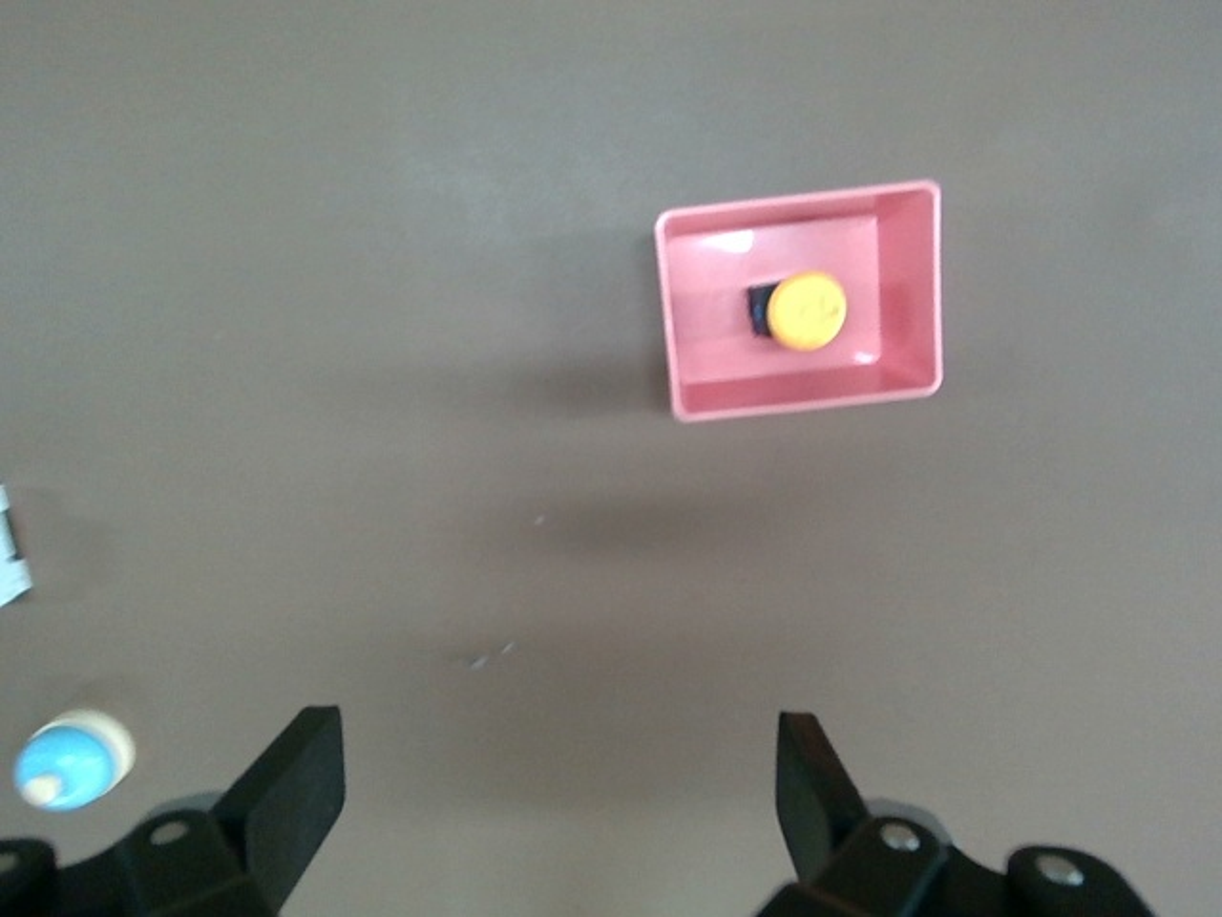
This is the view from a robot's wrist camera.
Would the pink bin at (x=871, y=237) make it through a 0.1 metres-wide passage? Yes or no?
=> no
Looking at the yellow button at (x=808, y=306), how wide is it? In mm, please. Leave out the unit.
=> 39
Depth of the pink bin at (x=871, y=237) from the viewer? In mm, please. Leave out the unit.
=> 439
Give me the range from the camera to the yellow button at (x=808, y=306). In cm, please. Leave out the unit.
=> 37.1
